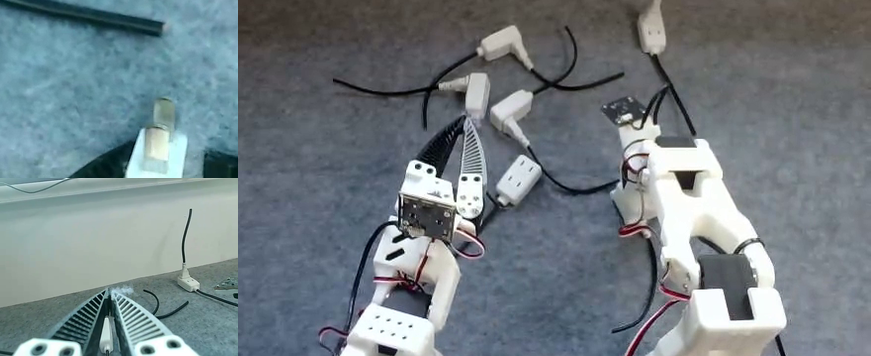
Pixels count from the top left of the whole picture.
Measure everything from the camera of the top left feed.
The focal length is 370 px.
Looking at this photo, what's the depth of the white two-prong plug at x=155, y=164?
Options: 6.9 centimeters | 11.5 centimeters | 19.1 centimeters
11.5 centimeters
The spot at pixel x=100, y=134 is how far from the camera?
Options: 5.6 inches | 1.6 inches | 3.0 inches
5.6 inches
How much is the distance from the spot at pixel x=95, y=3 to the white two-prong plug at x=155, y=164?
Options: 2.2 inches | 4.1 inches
2.2 inches
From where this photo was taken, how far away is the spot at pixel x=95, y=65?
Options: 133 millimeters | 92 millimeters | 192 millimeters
133 millimeters
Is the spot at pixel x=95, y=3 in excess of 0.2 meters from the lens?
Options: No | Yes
No
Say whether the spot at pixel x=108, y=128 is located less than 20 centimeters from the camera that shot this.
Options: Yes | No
Yes
